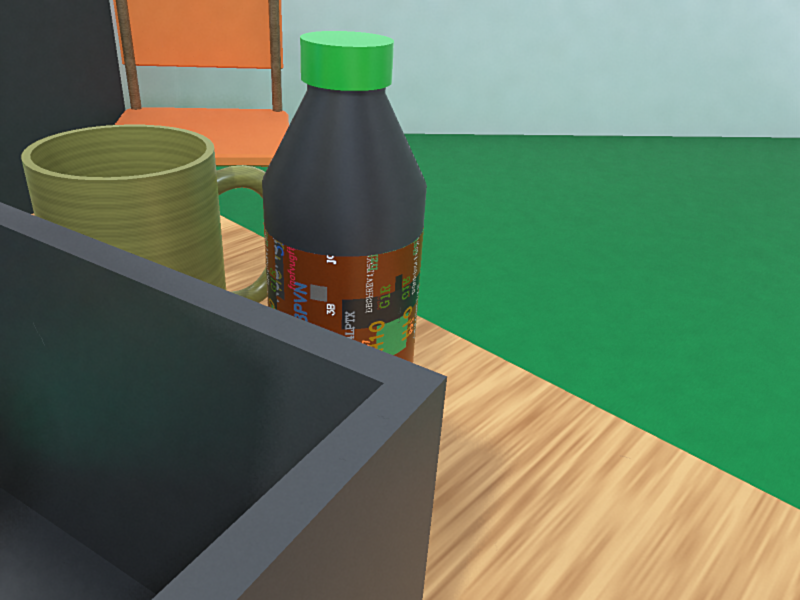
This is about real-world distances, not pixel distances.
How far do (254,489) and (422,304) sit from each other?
1760 millimetres

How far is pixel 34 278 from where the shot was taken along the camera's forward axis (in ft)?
0.56

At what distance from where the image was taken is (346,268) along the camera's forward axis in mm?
224

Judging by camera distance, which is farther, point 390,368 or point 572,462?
point 572,462

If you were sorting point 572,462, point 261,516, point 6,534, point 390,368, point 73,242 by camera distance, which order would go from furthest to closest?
point 572,462, point 6,534, point 73,242, point 390,368, point 261,516

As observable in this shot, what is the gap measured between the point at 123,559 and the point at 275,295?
9.9 centimetres

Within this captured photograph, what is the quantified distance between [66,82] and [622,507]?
71.55 inches

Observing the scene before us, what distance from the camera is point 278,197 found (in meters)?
0.22

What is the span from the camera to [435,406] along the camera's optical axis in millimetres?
122

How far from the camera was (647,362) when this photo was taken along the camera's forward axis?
1.72 m

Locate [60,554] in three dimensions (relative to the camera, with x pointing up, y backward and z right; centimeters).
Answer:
(-8.4, -22.2, -11.2)

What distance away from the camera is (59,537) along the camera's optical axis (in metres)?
0.23

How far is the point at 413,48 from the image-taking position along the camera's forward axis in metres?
3.20

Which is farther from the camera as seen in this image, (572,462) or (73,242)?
(572,462)

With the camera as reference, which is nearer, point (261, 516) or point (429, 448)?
point (261, 516)

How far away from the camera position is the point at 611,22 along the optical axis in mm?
3284

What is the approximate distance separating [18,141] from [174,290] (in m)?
1.80

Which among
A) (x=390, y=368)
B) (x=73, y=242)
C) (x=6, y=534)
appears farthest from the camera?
(x=6, y=534)

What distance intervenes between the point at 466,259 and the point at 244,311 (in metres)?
2.06

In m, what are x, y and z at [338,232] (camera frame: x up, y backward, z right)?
(0.022, -0.217, -0.020)

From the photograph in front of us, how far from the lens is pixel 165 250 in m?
0.26

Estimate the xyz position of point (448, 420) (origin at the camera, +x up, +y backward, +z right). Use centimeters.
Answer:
(-5.3, -29.7, 2.1)

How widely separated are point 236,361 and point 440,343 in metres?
0.22
